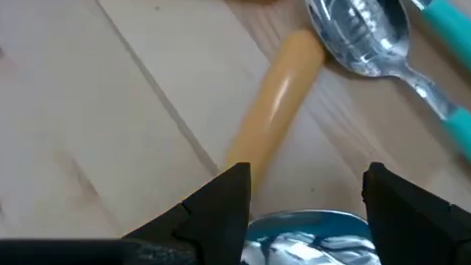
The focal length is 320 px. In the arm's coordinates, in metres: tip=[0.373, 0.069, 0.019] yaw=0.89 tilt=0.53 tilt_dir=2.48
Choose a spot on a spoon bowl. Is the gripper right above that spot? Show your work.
Spoon bowl: pixel (310, 246)
Where the gripper would land: (301, 176)
Error right in the image ≈ 0.001 m
Error up in the image ≈ -0.024 m
Image right, in the arm's axes = (cos(yaw), sin(yaw)) = (cos(0.89), sin(0.89)) = (0.629, 0.777)
Image up, in the arm's axes = (-sin(yaw), cos(yaw)) = (-0.777, 0.629)
Move = error right × image right + error up × image up = 0.001 × (0.629, 0.777) + (-0.024) × (-0.777, 0.629) = (0.019, -0.014) m
Goal = tip + move = (0.373, 0.069) + (0.019, -0.014) = (0.392, 0.055) m
Length of the move = √(0.019² + (-0.014)²) = 0.024 m
Lined up (within 0.02 m)? 0.024 ≥ 0.02, so no
